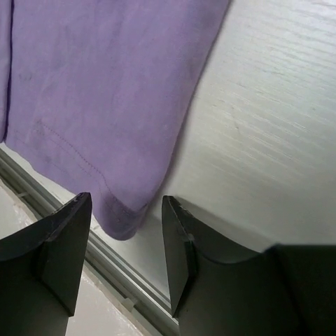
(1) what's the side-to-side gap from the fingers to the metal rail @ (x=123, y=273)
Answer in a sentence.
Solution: It comes to 0.4 cm left.
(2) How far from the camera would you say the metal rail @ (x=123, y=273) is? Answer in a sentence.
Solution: The camera is 20.3 cm from the metal rail @ (x=123, y=273).
